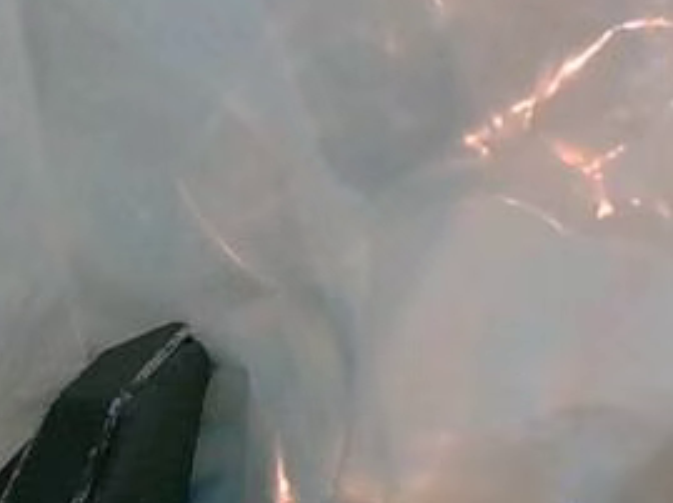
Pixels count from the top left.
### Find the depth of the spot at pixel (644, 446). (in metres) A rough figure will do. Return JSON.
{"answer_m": 0.11}

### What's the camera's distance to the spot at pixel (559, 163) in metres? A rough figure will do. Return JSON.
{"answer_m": 0.10}

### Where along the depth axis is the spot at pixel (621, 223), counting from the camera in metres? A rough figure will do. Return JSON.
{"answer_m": 0.11}

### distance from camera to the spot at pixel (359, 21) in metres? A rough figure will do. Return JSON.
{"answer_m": 0.10}

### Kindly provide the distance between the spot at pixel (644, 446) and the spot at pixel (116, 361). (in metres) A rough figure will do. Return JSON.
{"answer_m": 0.05}

